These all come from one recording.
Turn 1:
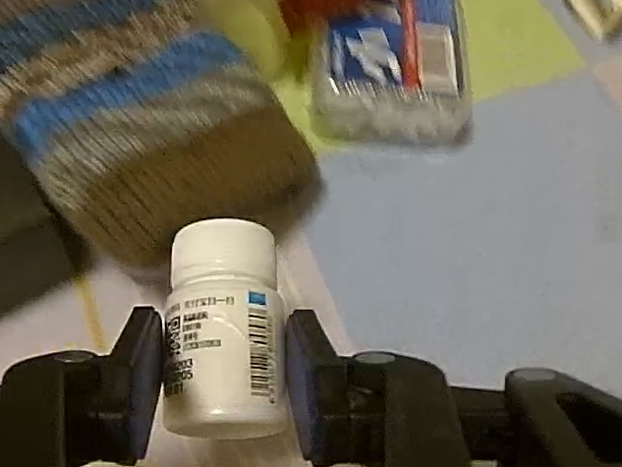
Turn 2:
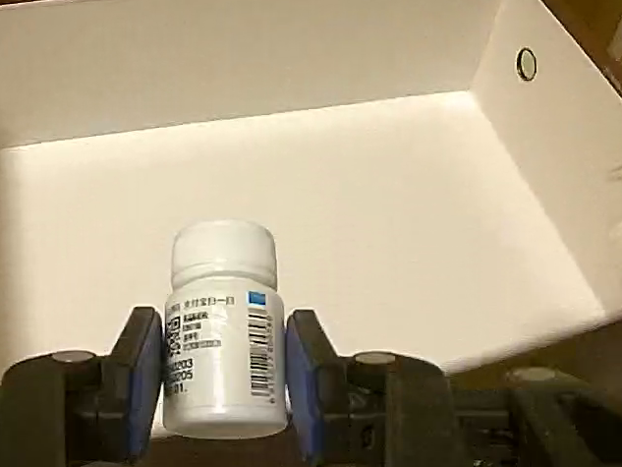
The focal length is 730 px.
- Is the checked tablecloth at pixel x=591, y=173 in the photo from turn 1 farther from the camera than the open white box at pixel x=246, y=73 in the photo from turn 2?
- no
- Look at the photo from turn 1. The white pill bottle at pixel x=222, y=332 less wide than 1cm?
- no
